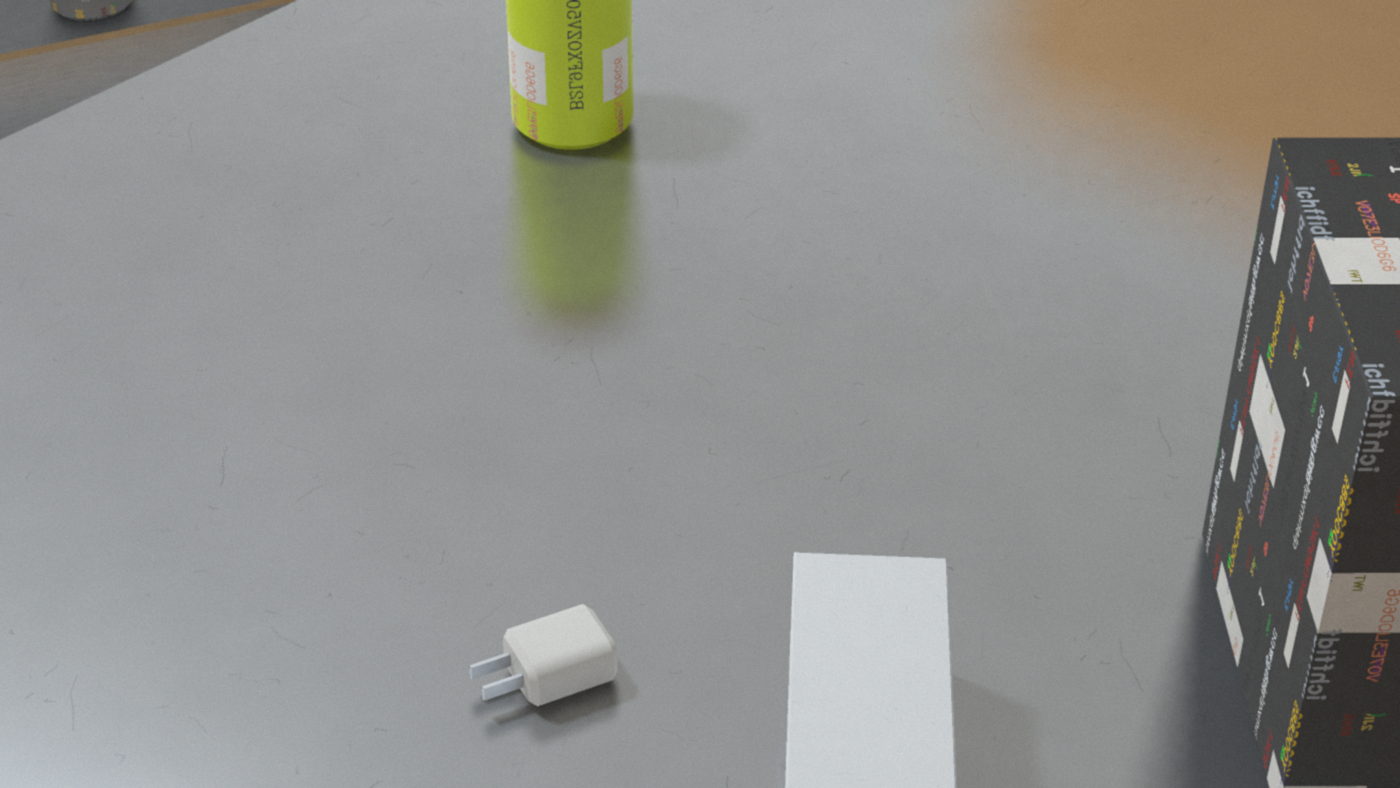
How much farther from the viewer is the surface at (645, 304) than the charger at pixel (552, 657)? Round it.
22 centimeters.
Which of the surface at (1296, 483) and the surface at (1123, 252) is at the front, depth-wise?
The surface at (1296, 483).
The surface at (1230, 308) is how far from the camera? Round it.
114 centimeters.
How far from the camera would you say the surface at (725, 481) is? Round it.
104 centimeters.
